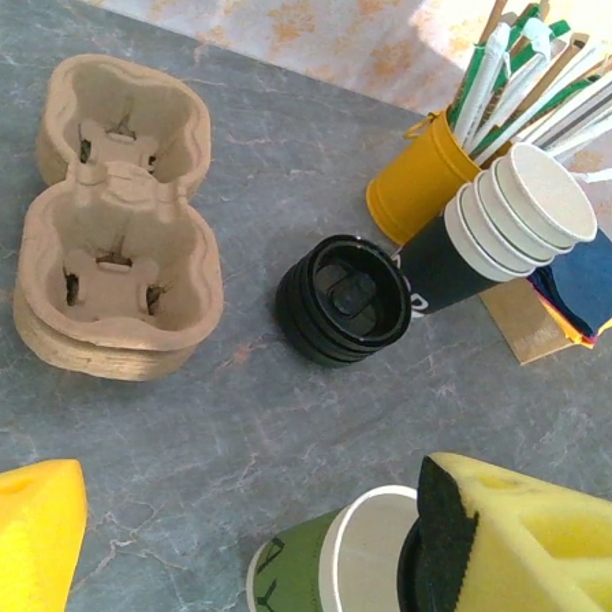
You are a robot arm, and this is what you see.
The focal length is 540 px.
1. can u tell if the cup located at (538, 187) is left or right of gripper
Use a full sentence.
For alignment with the cup located at (538, 187), the direction of travel is right.
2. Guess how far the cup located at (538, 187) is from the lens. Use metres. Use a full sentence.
From the viewpoint of this photo, the cup located at (538, 187) is 0.382 metres away.
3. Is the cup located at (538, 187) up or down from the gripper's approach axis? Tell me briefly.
It's down in the gripper's frame.
